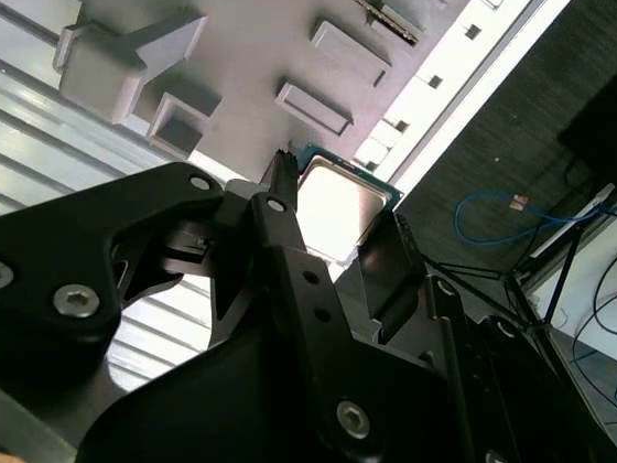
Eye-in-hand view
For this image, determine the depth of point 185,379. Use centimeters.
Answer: 6.5 centimeters
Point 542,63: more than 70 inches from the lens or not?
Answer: no
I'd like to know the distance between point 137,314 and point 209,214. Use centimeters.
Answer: 39.7 centimeters
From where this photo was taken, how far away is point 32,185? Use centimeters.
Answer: 37.8 centimeters
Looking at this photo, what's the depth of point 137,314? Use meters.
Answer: 0.459 meters
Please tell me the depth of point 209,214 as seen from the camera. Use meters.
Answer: 0.107 meters
